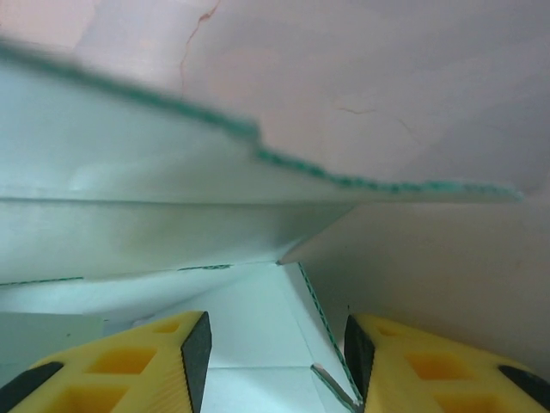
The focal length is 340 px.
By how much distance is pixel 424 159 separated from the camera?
0.256 feet

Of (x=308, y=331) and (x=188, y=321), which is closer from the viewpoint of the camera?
(x=188, y=321)

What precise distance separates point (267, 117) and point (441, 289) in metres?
0.07

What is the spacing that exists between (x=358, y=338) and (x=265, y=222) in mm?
38

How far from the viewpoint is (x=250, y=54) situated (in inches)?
4.55

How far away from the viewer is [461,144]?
7.1cm

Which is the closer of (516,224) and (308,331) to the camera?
(516,224)

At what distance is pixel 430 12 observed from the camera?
0.07 m

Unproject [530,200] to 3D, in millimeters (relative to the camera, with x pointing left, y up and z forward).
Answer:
(-49, 1, 64)

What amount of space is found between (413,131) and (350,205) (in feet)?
0.09

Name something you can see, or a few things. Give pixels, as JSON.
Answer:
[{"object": "paper box", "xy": [172, 232]}]

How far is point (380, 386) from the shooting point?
0.07m

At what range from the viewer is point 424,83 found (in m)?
0.07

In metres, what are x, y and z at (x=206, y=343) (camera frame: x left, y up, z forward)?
(0.018, -0.037, 0.090)

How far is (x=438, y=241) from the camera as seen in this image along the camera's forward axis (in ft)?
0.26

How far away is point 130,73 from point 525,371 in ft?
0.71

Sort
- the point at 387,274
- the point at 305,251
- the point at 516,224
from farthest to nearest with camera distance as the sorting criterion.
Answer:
the point at 305,251 → the point at 387,274 → the point at 516,224

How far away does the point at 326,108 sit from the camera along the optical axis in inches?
3.78
